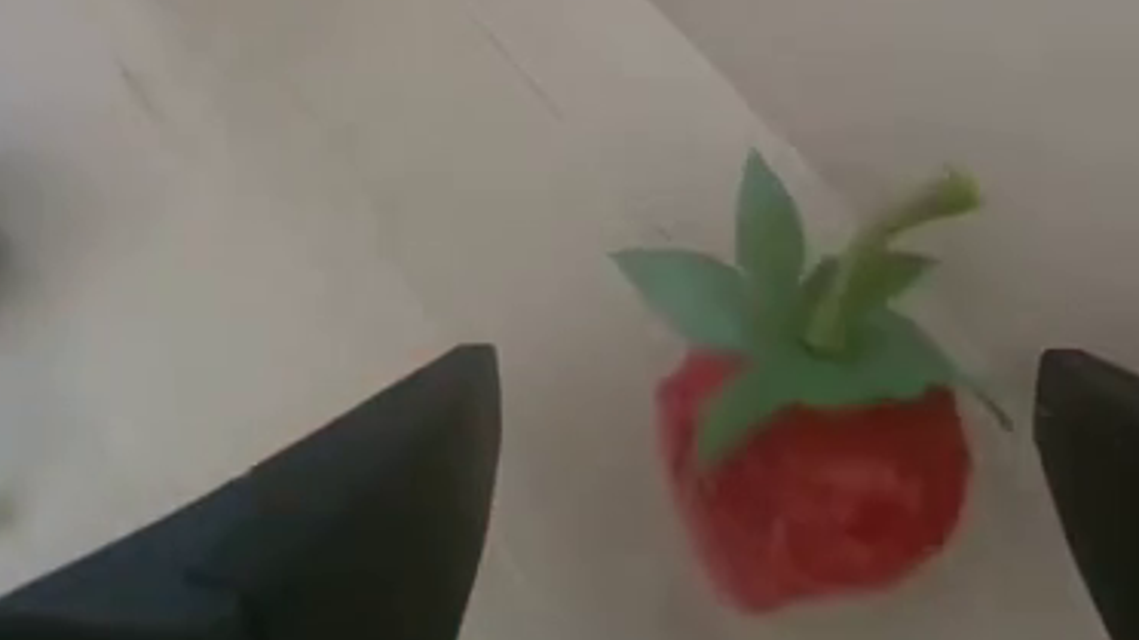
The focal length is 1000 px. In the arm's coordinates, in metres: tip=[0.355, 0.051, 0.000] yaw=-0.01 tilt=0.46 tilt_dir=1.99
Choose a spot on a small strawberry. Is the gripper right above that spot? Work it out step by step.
Small strawberry: at (815, 451)
Going straight down, the gripper lands at: (791, 402)
Offset right in the image ~ 0.004 m
Offset up in the image ~ -0.003 m
Image right, in the arm's axes = (cos(yaw), sin(yaw)) = (cos(-0.01), sin(-0.01)) = (1.000, -0.010)
Image up, in the arm's axes = (-sin(yaw), cos(yaw)) = (0.010, 1.000)
Move = offset right * image right + offset up * image up = 0.004 * (1.000, -0.010) + (-0.003) * (0.010, 1.000) = (0.004, -0.003) m
New position = tip + move = (0.355, 0.051) + (0.004, -0.003) = (0.359, 0.048) m
Length of the move = sqrt(0.004**2 + (-0.003)**2) = 0.005 m
Lined up (within 0.02 m)? 0.005 < 0.02, so yes
